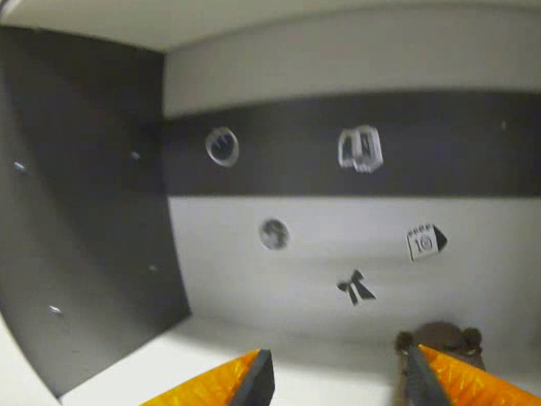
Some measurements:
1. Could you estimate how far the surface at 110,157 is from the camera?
36 centimetres
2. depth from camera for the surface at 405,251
32 centimetres
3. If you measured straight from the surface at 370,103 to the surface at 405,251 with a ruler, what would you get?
18 centimetres
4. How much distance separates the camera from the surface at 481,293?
28 centimetres
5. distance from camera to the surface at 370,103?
31 centimetres
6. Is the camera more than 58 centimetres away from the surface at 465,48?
no
